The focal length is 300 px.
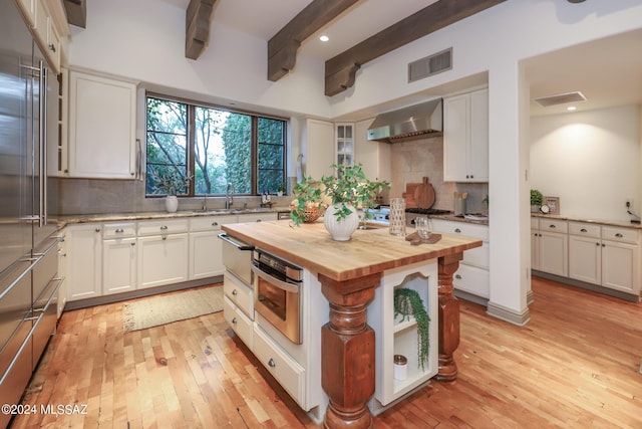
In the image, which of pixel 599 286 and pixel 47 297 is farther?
pixel 599 286

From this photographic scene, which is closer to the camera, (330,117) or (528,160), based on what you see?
(528,160)

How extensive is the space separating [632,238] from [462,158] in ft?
6.35

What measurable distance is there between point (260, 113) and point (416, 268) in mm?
3861

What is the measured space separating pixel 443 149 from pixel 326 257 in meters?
3.03

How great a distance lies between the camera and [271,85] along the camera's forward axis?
4375 mm

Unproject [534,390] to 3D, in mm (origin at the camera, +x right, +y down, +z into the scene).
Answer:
(1281, 1055, 1822)

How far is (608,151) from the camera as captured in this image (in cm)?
389

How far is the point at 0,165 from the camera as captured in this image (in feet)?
4.33

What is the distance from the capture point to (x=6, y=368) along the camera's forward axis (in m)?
1.38

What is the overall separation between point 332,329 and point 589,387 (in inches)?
67.1

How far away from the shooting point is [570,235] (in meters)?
3.75

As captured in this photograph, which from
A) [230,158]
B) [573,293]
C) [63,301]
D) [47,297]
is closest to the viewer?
[47,297]

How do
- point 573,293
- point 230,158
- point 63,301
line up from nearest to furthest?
1. point 63,301
2. point 573,293
3. point 230,158

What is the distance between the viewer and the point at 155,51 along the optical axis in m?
3.43

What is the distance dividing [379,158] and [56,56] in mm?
3858

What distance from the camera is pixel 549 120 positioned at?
4371mm

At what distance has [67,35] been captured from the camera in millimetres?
2875

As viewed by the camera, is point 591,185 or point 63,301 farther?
point 591,185

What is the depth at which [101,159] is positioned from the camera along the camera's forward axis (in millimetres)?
3178

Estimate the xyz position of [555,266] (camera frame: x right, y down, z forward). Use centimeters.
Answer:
(301, 67, 390)

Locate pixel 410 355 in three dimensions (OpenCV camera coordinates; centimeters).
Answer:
(53, 83, 180)

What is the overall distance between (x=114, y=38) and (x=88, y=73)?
1.53 ft
